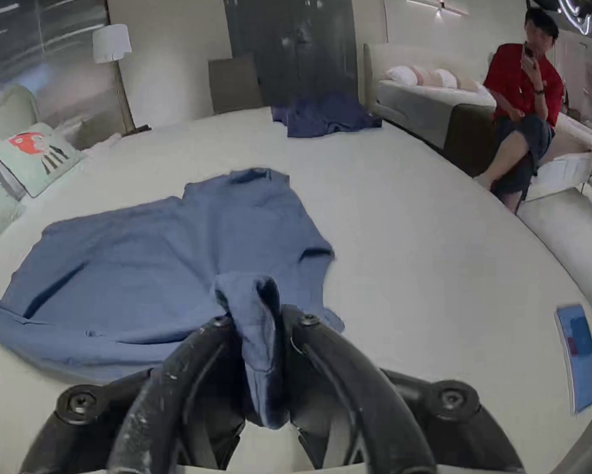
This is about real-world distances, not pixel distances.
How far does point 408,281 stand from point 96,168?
3.437 feet

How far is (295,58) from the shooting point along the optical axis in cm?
214.7

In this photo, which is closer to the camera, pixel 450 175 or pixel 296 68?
pixel 450 175

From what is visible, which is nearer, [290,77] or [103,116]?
[103,116]

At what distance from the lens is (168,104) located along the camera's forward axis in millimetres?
2114

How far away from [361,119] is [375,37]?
2.496 meters

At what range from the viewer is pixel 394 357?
20.0cm

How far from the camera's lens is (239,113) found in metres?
1.015

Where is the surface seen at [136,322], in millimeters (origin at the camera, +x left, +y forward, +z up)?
(180, 224, -105)

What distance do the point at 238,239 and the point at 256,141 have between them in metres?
0.437

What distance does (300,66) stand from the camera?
2219 millimetres

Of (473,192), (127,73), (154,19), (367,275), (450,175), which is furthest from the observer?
(127,73)

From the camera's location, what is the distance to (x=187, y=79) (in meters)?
2.011

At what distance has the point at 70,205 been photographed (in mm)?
462

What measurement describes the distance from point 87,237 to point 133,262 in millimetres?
177

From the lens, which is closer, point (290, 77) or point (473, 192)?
point (473, 192)

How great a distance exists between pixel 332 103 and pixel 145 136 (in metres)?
0.895

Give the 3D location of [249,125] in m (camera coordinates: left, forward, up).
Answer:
(0.170, 0.809, 0.413)

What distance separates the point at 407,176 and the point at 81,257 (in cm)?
64.1

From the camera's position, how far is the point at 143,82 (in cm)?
187.6

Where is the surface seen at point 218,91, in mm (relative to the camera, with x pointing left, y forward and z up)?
(568, 1486, 1083)

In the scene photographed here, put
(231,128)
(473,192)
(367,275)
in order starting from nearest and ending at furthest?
(367,275) < (473,192) < (231,128)

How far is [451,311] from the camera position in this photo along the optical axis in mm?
227
